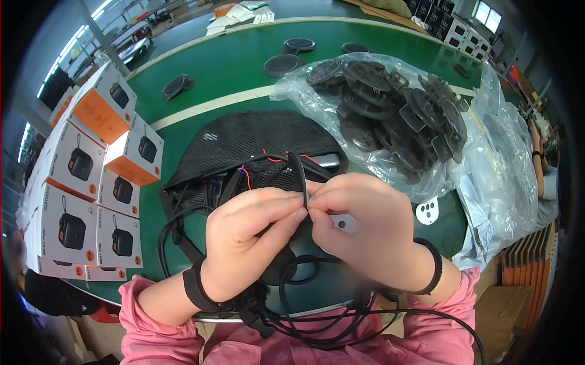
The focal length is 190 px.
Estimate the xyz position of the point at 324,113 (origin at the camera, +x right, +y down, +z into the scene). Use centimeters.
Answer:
(7.0, -13.2, 32.0)

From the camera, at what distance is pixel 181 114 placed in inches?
14.04

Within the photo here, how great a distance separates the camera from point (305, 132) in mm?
264

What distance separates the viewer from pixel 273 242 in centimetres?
14.4

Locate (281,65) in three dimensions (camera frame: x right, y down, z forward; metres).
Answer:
(-0.009, -0.293, 0.386)

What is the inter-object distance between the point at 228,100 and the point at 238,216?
319 mm

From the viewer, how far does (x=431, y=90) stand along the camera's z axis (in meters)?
0.234

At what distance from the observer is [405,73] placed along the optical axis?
0.288 meters

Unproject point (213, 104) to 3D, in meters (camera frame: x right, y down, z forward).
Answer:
(-0.155, -0.177, 0.358)

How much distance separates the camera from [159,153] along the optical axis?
317mm

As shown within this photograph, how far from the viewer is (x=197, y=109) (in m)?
0.357

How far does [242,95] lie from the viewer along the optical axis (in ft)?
1.181

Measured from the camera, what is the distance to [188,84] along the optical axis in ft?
1.301
